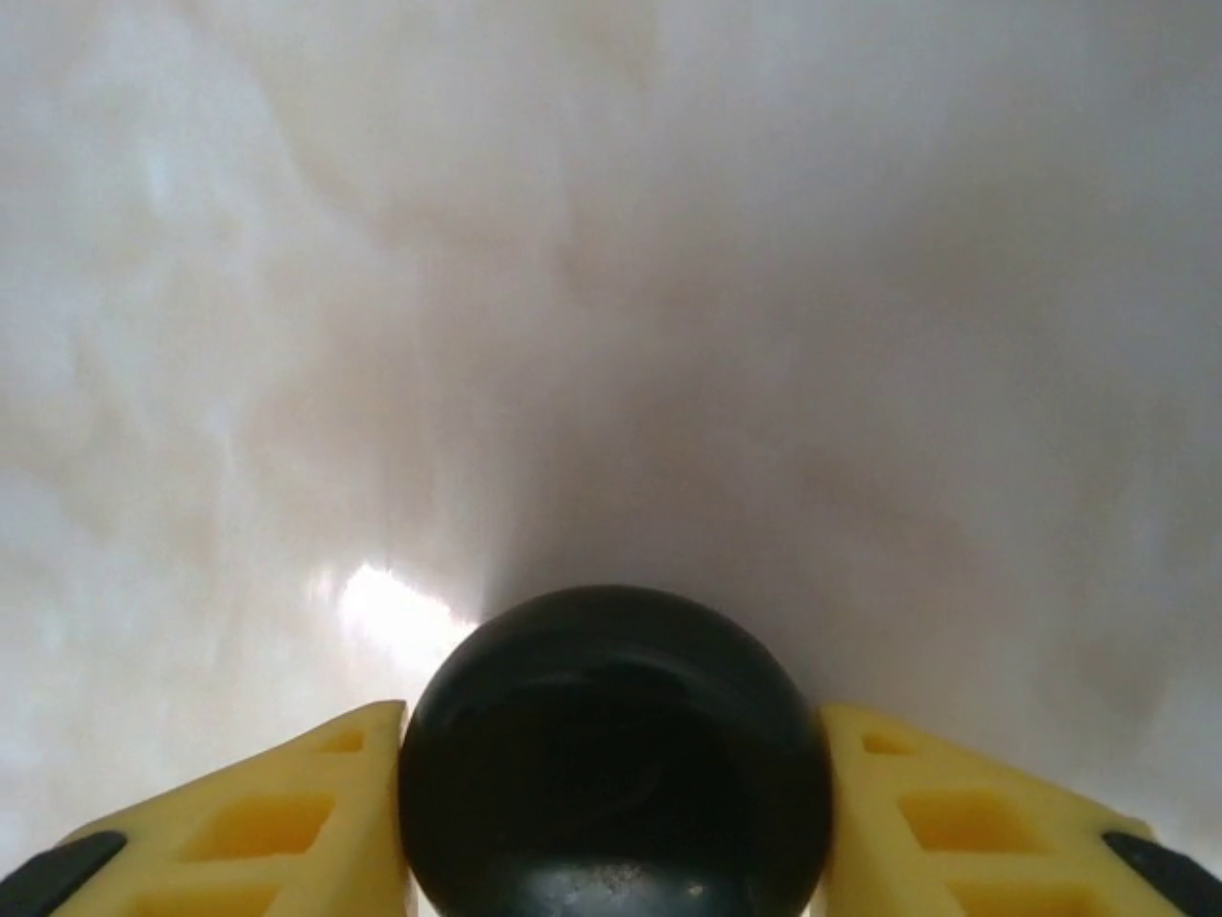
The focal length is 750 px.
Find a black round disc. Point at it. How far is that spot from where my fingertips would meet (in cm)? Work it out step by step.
Where the fingertips would meet: at (616, 750), depth ≈ 9.3 cm
Black round disc: at (613, 755), depth ≈ 7.5 cm
Ahead = object depth - fingertip depth = 7.5 - 9.3 = -1.8 cm
Right of the fingertips ≈ 0.0 cm
Down from the fingertips ≈ -0.7 cm
Straight-line distance = sqrt(ahead^2 + right^2 + down^2) = sqrt((-1.8)^2 + 0.0^2 + (-0.7)^2) = 1.9 cm
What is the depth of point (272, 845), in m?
0.068
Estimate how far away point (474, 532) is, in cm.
9.9
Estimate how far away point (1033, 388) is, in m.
0.079
